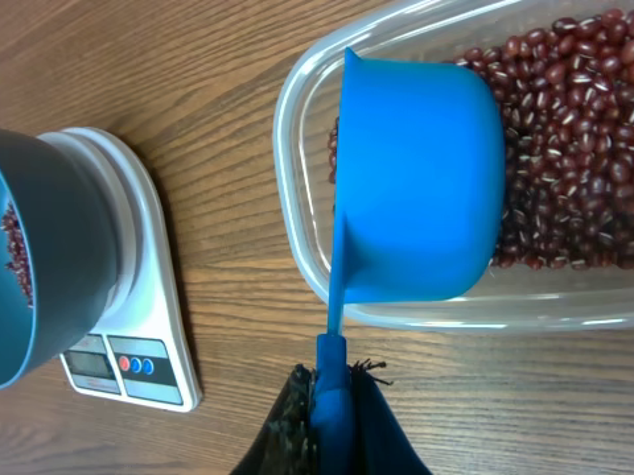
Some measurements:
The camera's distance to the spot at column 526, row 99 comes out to 16.2 cm.
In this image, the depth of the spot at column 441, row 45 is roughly 15.7 cm.
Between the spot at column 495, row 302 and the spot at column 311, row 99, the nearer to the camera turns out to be the spot at column 495, row 302.
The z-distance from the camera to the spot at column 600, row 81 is 14.4 cm.
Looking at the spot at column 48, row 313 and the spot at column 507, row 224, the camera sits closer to the spot at column 507, row 224.
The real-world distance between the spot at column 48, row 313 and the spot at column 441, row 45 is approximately 23.8 cm.
